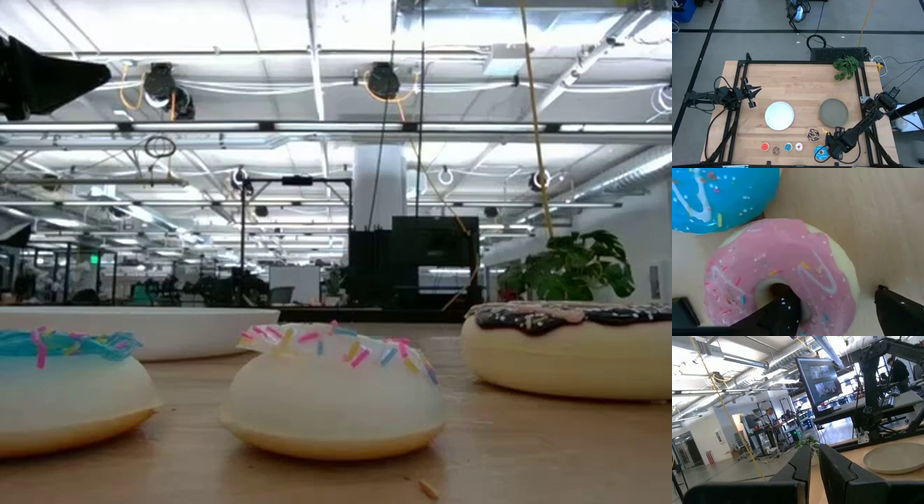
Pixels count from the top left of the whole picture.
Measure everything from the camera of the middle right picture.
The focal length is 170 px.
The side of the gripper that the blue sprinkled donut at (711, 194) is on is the left.
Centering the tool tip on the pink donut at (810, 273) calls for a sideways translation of 0.6 inches to the left.
